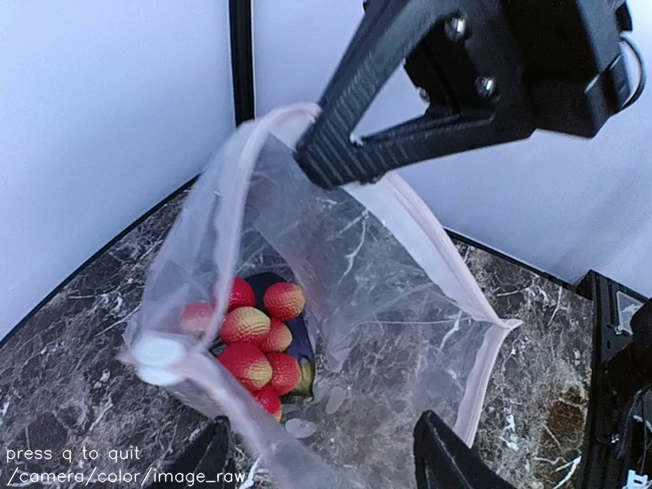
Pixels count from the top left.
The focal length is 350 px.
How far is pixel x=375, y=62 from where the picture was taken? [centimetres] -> 8.9
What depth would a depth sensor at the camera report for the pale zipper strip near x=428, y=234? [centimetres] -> 12.1
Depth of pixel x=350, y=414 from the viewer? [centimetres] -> 32.5
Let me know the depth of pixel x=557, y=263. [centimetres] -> 52.1
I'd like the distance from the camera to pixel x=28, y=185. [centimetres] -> 34.5
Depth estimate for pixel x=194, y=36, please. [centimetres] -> 48.6
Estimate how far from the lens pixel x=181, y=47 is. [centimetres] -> 47.8
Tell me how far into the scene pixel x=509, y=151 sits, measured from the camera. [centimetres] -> 46.8
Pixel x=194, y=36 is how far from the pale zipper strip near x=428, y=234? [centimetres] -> 55.9
